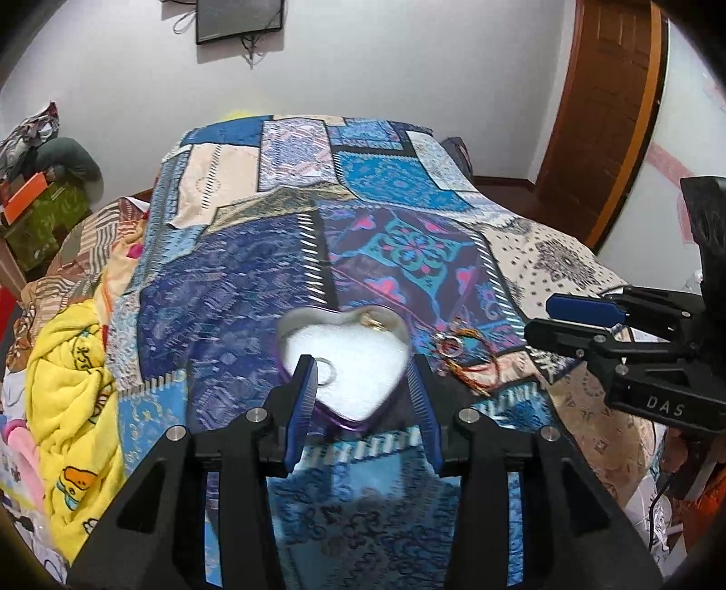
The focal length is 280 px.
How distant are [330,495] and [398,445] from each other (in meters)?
0.058

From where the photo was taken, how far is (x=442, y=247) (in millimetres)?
304

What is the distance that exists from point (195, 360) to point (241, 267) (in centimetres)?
10.6

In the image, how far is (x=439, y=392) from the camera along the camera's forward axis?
0.090 m

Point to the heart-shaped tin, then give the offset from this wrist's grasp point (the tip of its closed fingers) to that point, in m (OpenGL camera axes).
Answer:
[345,359], offset (-0.013, -0.012, -0.063)

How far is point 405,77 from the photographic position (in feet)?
3.759

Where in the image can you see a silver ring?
(325, 376)

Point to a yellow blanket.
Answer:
(73, 363)

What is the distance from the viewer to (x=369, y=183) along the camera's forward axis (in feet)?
1.806

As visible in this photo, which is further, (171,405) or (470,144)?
(470,144)

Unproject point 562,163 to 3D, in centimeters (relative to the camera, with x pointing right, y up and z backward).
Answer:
(145.0, 94.2, -149.0)

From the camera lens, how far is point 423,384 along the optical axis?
9.6cm

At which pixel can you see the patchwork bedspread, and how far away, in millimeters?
[254, 282], 253 millimeters

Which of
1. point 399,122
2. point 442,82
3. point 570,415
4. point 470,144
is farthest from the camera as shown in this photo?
point 470,144

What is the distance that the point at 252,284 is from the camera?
9.86 inches

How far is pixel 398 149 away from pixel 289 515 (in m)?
0.747

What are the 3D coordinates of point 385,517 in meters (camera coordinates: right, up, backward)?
(0.013, -0.138, -0.130)

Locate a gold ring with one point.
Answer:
(373, 322)

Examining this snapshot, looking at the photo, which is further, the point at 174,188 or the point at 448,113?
the point at 448,113

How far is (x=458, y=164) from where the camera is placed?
55.12 inches

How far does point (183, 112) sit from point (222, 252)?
1289 mm

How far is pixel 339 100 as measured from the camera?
1171mm
